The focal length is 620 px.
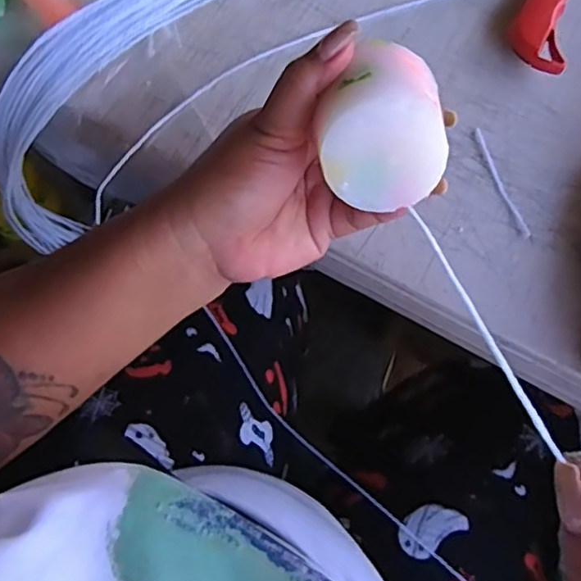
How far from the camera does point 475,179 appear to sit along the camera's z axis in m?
0.395

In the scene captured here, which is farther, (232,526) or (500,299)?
(500,299)

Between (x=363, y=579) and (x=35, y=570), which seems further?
(x=363, y=579)

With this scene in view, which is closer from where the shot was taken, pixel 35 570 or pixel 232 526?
pixel 35 570

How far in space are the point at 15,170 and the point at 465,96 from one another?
0.319 meters

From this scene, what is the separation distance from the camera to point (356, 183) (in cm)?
24.2

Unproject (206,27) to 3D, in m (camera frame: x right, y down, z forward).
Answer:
(-0.059, -0.185, 0.418)

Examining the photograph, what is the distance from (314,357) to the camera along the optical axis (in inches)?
46.90

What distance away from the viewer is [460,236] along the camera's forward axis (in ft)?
1.260

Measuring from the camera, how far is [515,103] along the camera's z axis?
1.345ft

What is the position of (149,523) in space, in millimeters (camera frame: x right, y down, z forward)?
(-53, 86, 246)

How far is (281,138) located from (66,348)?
142mm

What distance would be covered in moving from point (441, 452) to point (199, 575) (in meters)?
0.314

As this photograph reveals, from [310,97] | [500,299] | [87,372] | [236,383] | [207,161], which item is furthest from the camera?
[236,383]

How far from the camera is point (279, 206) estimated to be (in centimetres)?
28.0

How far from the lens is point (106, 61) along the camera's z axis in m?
0.395

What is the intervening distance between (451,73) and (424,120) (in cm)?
21.3

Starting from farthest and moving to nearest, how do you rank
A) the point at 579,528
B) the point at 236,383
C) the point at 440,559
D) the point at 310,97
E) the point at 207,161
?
the point at 236,383
the point at 440,559
the point at 207,161
the point at 310,97
the point at 579,528

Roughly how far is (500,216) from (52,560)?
0.302 meters

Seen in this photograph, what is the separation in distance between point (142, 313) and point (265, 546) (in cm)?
11.4

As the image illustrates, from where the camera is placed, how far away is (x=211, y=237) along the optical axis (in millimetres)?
278

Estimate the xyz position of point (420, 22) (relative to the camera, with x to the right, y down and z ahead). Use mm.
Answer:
(93, -192, 427)

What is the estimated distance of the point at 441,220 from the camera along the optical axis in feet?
1.268
